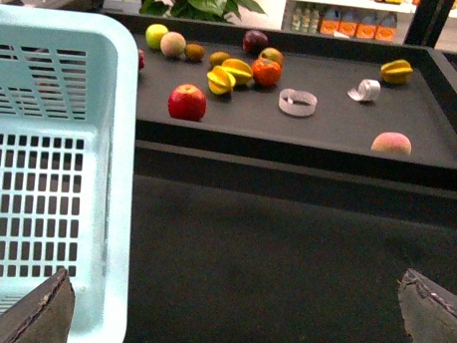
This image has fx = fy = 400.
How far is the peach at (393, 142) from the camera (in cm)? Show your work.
Actual size ≈ 7.5 cm
Endpoints: (374, 140), (411, 145)
Size in the image = √((411 − 374)² + (145 − 140)²) = 37 px
Depth = focal length × actual size ÷ size in the image = 400 × 7.5 ÷ 37 = 81.1 cm
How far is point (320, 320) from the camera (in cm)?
55.9
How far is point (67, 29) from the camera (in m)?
0.304
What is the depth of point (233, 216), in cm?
70.7
